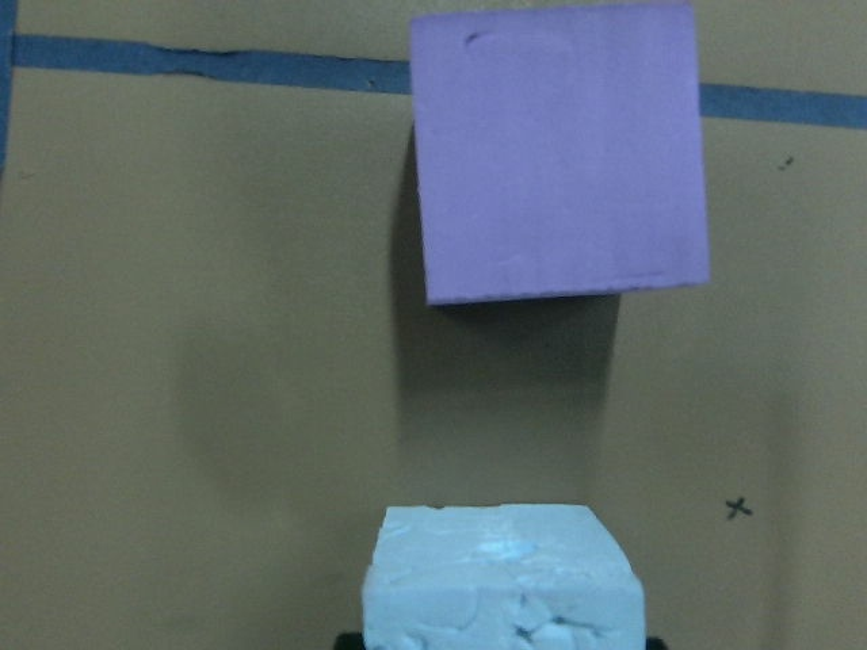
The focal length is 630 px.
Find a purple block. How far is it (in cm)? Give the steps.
Location: (558, 127)
Endpoints: (417, 161), (701, 141)
Size in pixels = sqrt((701 - 417)^2 + (161 - 141)^2) = 285 px
Physical size: about 6.0 cm
Depth = focal length * physical size / size in pixels = 630 * 6.0 / 285 = 13.3 cm
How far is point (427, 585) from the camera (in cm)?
12.8
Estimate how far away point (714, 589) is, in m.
0.19
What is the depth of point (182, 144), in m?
0.19
